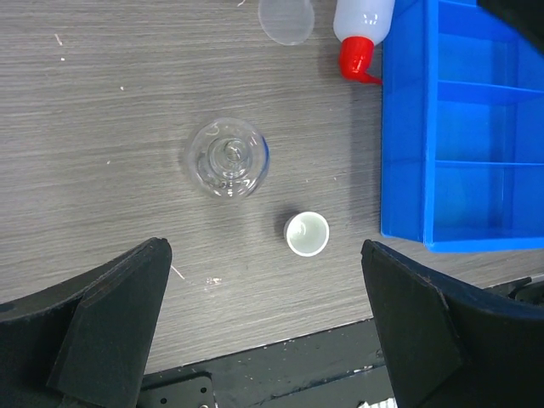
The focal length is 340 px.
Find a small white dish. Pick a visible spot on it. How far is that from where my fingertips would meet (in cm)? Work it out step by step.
Where the fingertips would meet: at (265, 246), depth ≈ 14.9 cm
Small white dish: at (307, 229), depth ≈ 34.9 cm
Forward = object depth − fingertip depth = 34.9 − 14.9 = 20.0 cm
Right of the fingertips ≈ 3.9 cm
Down from the fingertips ≈ 0.6 cm
Total distance = √(forward² + right² + down²) = √(20.0² + 3.9² + 0.6²) = 20.4 cm
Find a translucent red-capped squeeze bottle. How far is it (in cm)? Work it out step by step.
Pixel: (361, 25)
Opposite edges: (335, 34), (381, 41)
Span in pixels = √((381 − 335)² + (41 − 34)²) = 47 px
Physical span ≈ 4.9 cm
Depth = focal length × physical span ÷ span in pixels = 340 × 4.9 ÷ 47 = 35.4 cm
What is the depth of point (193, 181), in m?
0.305
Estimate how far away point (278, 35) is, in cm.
35.8
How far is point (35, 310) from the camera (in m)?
0.070
